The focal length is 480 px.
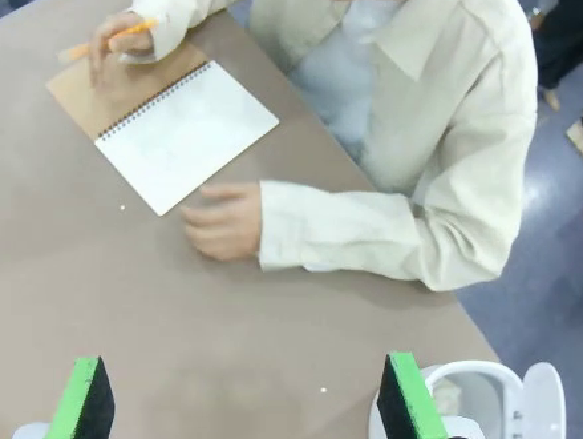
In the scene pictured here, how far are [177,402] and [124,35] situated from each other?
17.43 inches

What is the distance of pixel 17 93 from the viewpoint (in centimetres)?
60.8

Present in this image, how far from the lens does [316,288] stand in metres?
0.570

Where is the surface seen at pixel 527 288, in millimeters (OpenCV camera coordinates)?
(864, 239, 1605)

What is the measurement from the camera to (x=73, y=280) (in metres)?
0.529

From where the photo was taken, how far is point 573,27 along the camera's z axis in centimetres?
147.1

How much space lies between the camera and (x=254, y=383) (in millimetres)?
518

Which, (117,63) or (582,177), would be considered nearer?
(117,63)

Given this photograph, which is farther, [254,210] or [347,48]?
[347,48]

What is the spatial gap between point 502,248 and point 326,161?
0.253 m

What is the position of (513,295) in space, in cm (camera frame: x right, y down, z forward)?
(79.2, 26.3, 158.3)

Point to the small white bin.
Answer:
(460, 406)

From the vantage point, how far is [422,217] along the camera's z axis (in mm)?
566

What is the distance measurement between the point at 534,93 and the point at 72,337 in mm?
596

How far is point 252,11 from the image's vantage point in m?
0.736

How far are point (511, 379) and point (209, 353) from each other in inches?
12.92

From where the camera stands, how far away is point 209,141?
0.620 meters

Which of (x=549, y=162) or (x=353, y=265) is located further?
(x=549, y=162)
